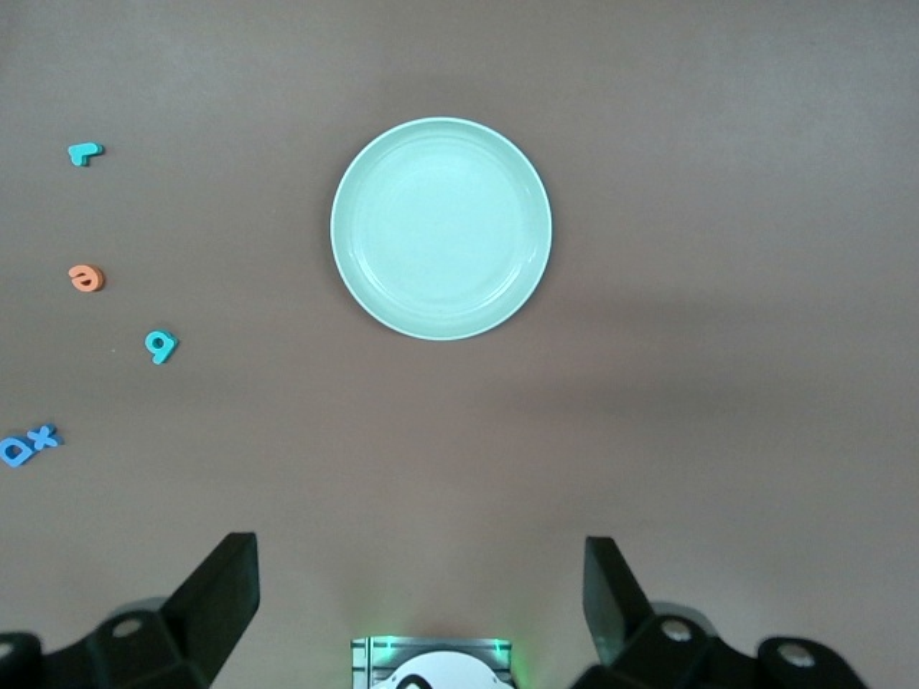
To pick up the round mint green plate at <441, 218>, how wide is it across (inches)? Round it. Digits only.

8

